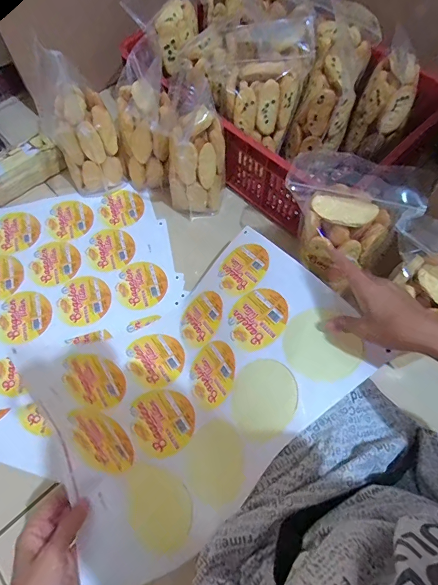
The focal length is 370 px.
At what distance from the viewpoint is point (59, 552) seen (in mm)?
355

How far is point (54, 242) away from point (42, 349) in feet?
0.72

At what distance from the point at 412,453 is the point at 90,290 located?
1.849 ft

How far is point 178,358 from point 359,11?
69.9 cm

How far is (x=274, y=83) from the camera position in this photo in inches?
25.34

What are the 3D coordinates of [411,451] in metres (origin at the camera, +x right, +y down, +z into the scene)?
(0.257, 0.212, 0.491)

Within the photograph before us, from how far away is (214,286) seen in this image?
61.1 cm

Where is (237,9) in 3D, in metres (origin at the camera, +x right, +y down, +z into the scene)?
(0.039, -0.601, 0.779)

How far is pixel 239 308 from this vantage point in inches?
21.61

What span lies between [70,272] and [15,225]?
0.17 m

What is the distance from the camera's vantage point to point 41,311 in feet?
2.11

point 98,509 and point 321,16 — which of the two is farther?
point 321,16

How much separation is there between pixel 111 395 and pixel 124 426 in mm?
49

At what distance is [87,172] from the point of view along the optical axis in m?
0.70

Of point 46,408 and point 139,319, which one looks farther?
point 139,319

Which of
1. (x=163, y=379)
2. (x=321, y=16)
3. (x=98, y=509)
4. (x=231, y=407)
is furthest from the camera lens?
(x=321, y=16)

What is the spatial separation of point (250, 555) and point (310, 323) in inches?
10.50

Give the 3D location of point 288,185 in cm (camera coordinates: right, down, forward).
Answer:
(10.5, -16.0, 55.2)

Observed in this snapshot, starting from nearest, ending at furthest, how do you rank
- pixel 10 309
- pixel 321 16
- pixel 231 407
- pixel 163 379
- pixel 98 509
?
pixel 98 509
pixel 231 407
pixel 163 379
pixel 10 309
pixel 321 16

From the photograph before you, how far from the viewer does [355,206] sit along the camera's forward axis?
52.7 cm

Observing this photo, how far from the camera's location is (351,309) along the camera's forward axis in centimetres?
47.5

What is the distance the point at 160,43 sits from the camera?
2.401 ft

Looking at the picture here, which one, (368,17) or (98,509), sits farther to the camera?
(368,17)
